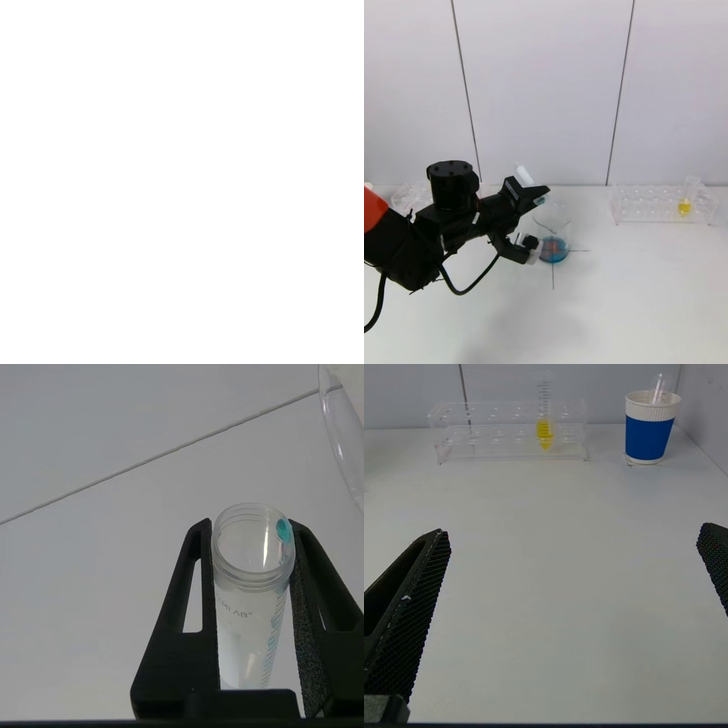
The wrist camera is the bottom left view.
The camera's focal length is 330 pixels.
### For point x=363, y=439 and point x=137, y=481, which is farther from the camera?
point x=137, y=481

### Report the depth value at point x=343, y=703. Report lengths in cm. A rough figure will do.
roughly 6 cm

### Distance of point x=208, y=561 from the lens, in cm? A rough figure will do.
roughly 11 cm

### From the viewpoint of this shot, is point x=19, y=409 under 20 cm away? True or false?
false

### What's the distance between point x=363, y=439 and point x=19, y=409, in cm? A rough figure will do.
roughly 47 cm

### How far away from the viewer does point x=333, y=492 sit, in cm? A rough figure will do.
roughly 36 cm

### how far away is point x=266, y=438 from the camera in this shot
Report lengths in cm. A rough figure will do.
roughly 39 cm

